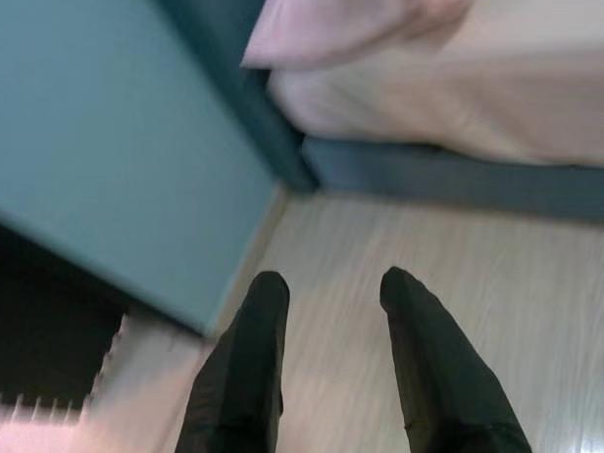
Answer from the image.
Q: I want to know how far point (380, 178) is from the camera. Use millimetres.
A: 926 mm
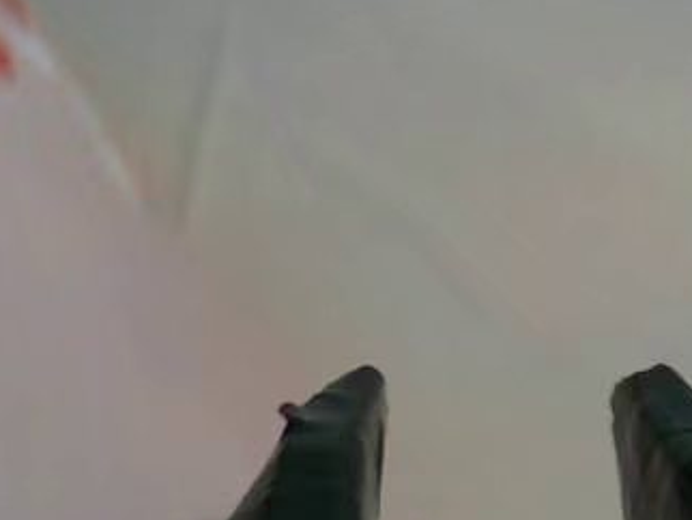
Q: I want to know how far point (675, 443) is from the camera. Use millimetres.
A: 82 mm
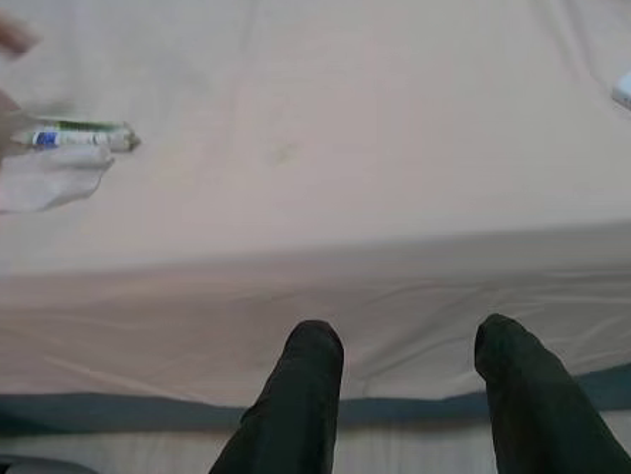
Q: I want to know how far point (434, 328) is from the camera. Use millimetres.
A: 583 mm
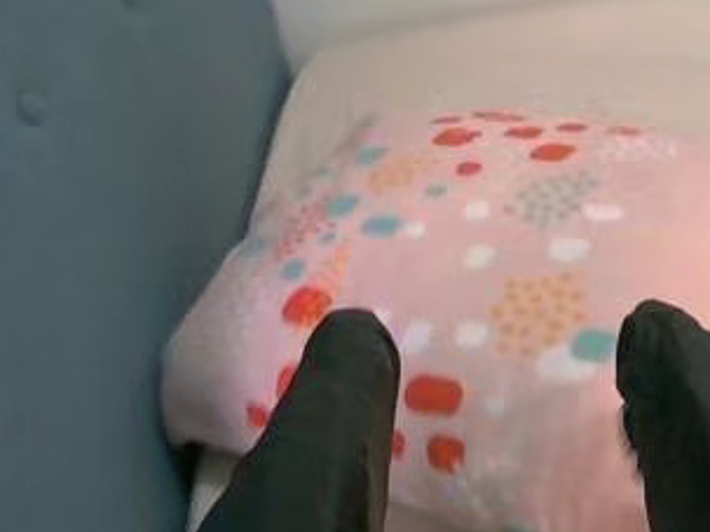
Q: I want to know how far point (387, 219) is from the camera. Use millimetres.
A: 644 mm
